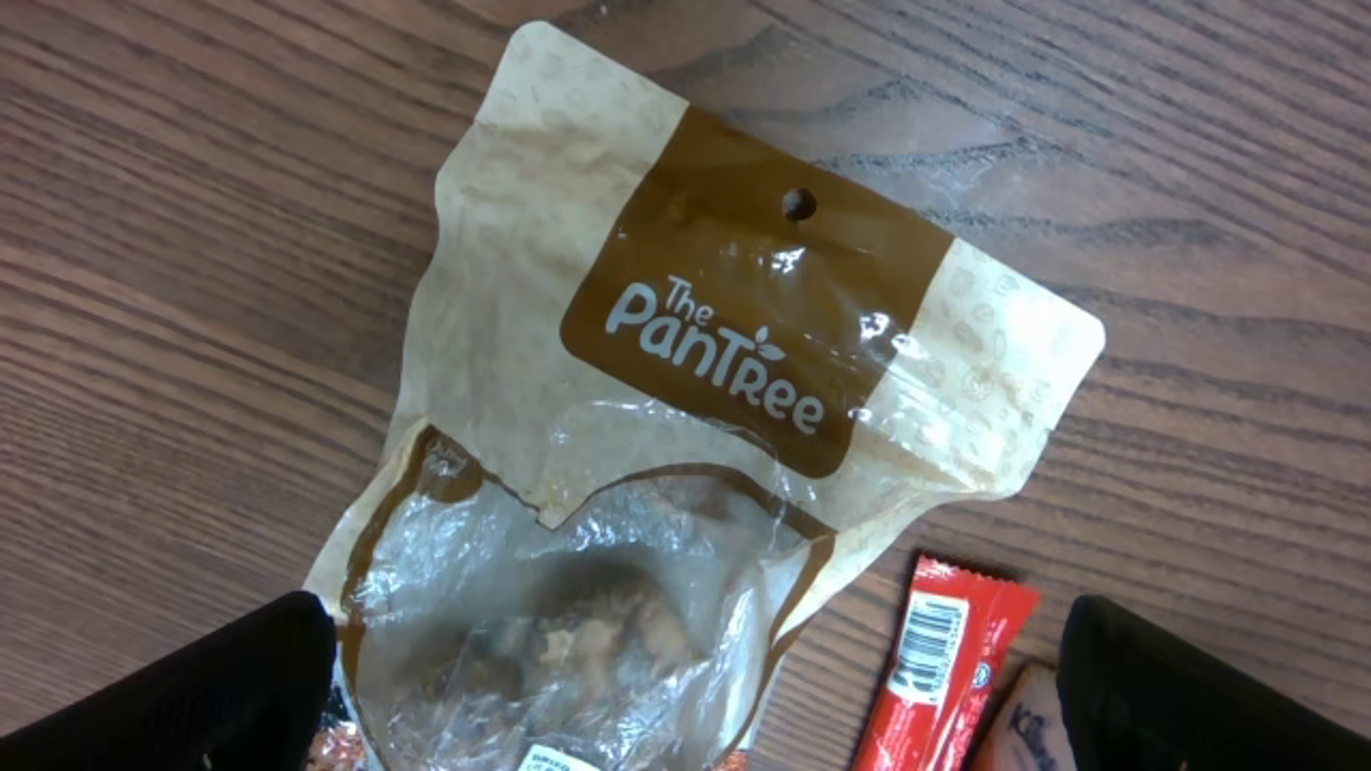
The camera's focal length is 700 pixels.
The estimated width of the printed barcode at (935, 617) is 1.5 cm.
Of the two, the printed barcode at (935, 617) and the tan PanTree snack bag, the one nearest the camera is the tan PanTree snack bag.
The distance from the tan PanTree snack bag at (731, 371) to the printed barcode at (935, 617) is 9.5 cm.
